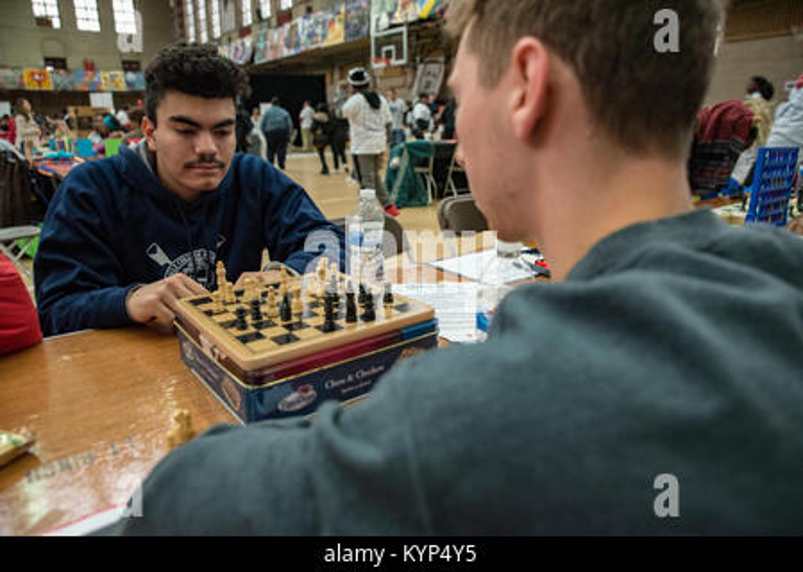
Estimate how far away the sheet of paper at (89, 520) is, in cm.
65.8
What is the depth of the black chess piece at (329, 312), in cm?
98.2
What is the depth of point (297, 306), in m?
1.057
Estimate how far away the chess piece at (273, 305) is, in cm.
107.5
